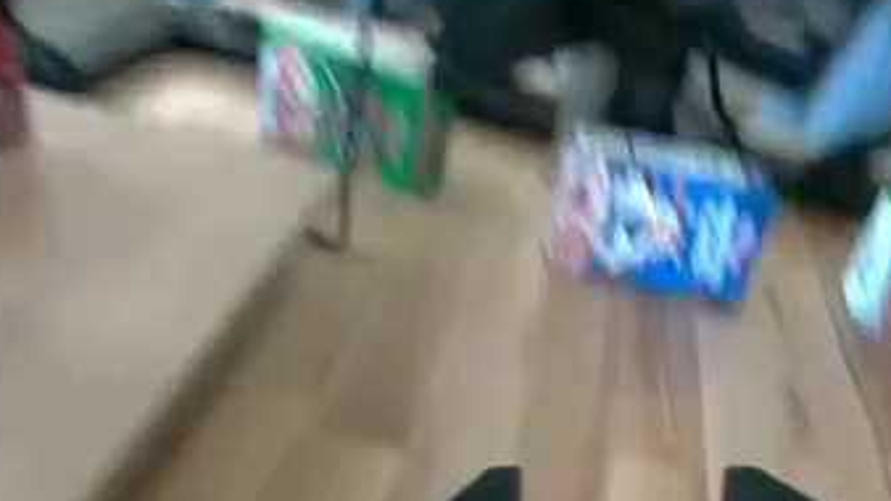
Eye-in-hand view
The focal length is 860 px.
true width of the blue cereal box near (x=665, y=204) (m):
0.12
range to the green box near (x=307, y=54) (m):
0.52
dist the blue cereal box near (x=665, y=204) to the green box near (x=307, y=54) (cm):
24
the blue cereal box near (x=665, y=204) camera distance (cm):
48
